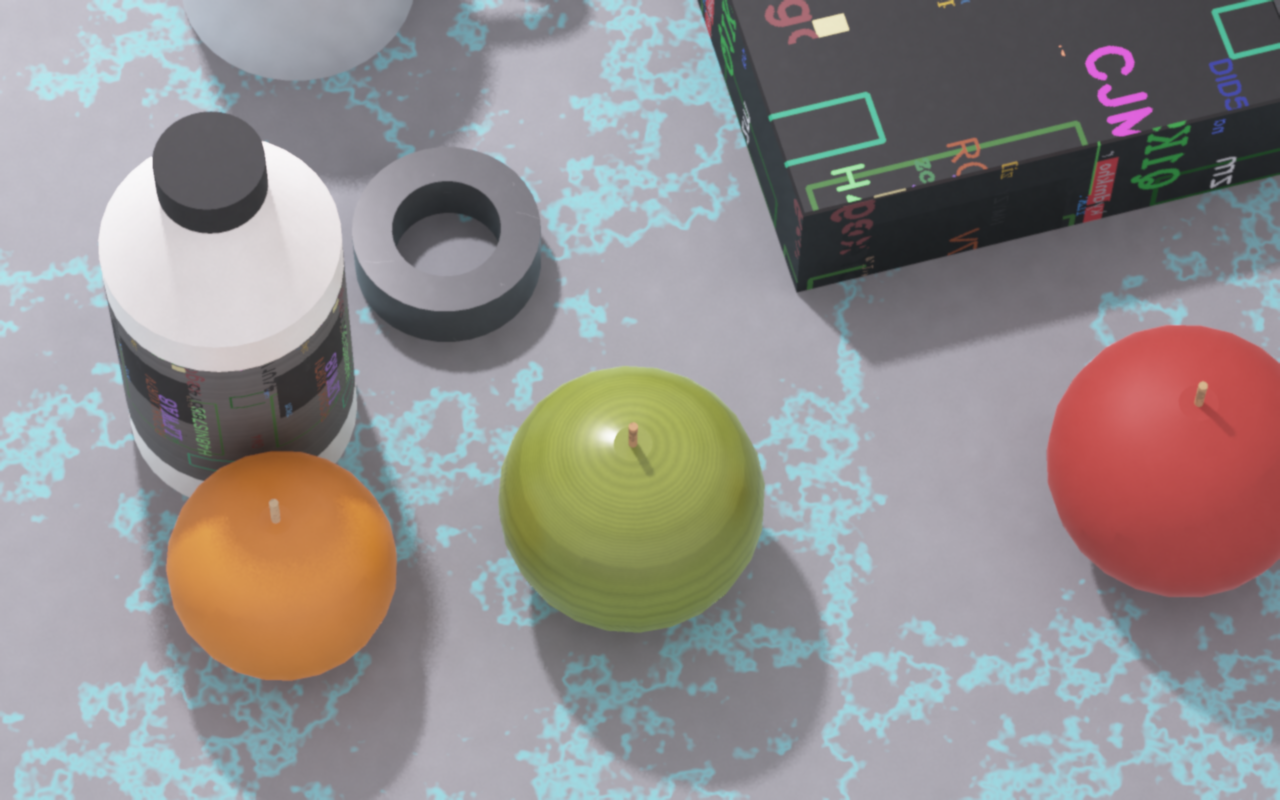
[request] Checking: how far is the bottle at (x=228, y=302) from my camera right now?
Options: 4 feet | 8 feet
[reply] 4 feet
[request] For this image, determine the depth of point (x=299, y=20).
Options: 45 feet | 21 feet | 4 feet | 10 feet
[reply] 4 feet
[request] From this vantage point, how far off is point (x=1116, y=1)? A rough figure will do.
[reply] 4 feet
